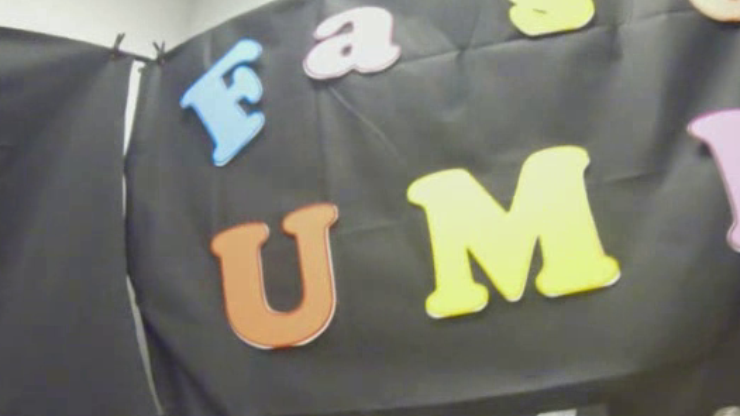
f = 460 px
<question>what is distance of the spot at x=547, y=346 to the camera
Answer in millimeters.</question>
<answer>around 689 millimeters</answer>
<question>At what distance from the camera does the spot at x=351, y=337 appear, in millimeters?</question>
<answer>around 830 millimeters</answer>
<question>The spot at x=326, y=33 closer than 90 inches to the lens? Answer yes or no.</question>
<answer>yes</answer>
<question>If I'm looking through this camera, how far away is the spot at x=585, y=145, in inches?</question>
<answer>around 29.8 inches</answer>
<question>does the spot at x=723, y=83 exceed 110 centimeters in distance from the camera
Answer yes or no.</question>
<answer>no</answer>
